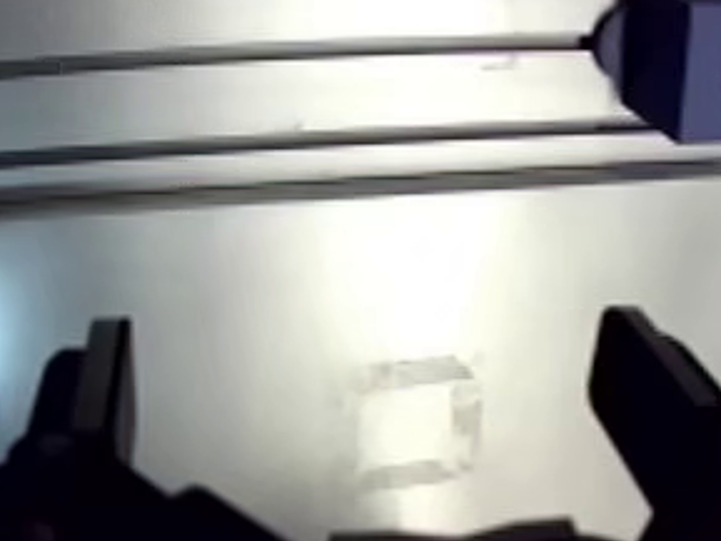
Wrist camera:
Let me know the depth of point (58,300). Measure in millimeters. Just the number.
513
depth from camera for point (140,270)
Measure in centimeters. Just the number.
51.5
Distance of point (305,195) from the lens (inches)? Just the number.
20.4
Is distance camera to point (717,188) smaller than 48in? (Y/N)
Y
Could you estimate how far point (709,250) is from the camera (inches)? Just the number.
23.1
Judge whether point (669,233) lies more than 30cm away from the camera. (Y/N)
Y
